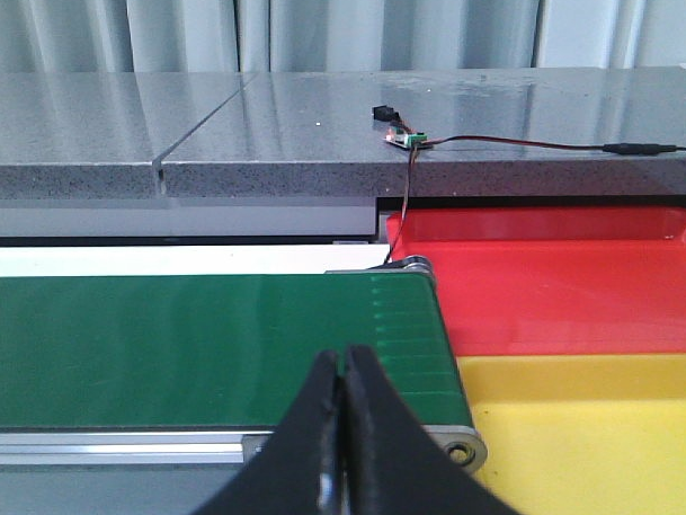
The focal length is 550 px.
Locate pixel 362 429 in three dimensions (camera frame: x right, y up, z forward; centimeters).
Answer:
(0.3, -2.6, 8.6)

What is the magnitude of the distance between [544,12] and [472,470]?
3.478 ft

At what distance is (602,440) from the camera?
0.348 meters

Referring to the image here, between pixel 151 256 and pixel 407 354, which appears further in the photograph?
pixel 151 256

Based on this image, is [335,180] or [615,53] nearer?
[335,180]

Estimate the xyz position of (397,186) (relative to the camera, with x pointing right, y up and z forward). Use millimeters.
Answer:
(55, 72, 564)

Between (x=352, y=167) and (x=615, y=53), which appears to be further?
(x=615, y=53)

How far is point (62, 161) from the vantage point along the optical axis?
561 millimetres

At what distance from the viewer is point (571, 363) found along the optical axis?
37.2 cm

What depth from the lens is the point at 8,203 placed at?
0.591 m

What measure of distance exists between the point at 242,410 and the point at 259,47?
975 mm

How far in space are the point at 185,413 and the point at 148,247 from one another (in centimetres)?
36.7

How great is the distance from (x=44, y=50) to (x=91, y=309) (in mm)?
1001

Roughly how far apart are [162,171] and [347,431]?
0.510 metres

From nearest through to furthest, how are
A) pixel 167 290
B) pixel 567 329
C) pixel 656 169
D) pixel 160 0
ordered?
pixel 167 290 < pixel 567 329 < pixel 656 169 < pixel 160 0

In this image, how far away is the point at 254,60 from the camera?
1115 millimetres

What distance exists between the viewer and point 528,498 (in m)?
0.311

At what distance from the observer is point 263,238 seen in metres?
0.618

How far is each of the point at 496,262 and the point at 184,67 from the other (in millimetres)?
867

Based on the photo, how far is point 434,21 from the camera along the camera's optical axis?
111.4 centimetres

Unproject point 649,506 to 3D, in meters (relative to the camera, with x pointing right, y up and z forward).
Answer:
(0.164, -0.133, 0.305)

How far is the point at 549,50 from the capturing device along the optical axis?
1.112 m

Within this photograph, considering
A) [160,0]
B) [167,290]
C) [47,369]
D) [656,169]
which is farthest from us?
[160,0]
